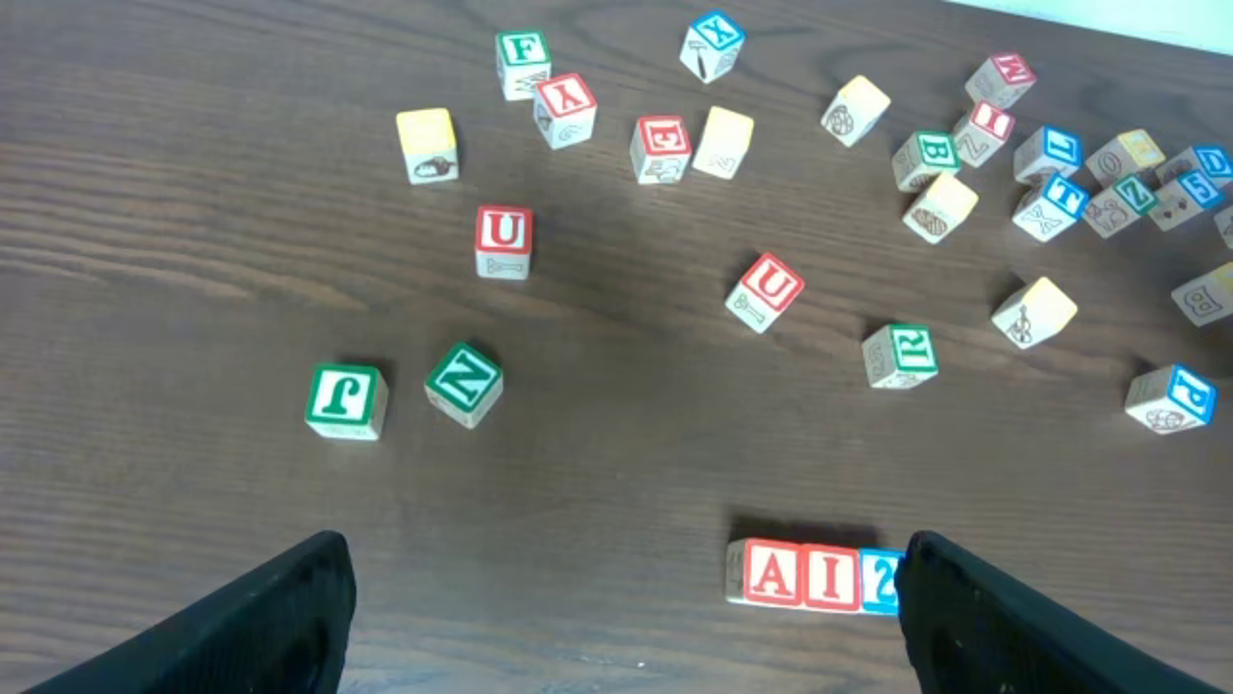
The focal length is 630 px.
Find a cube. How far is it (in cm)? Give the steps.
Pixel: (1170, 398)
Edge pixels: (1164, 369), (1178, 431)
Span in pixels = √((1178 - 1164)² + (431 - 369)²) = 64 px
True span ≈ 4.1 cm
Depth = focal length × true span / span in pixels = 630 × 4.1 / 64 = 40.4 cm
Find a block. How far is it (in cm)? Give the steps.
Pixel: (343, 413)
Edge pixels: (340, 437), (353, 365)
Span in pixels = √((353 - 340)² + (437 - 365)²) = 73 px
True span ≈ 3.6 cm
Depth = focal length × true span / span in pixels = 630 × 3.6 / 73 = 31.1 cm
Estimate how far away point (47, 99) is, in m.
0.368
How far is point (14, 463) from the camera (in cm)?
29.6
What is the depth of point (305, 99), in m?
0.398
